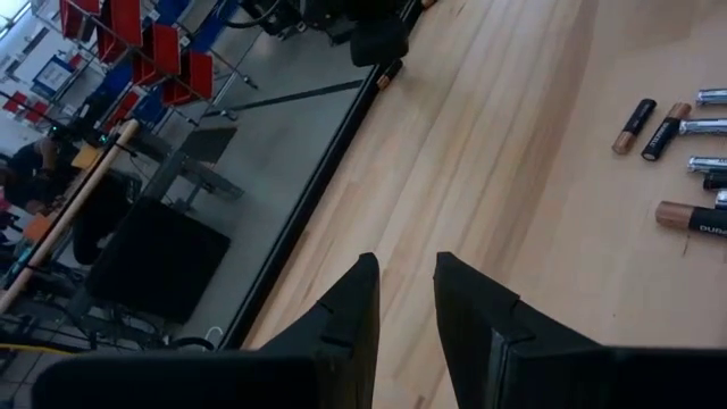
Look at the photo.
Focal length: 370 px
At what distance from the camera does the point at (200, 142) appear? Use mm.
3924 millimeters
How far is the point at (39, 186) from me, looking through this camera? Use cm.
232.1 centimeters
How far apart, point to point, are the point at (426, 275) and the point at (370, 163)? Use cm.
18.1 centimeters
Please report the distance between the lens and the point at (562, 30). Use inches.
14.2 inches
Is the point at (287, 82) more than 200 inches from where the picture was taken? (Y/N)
N
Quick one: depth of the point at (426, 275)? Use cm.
31.6 centimeters
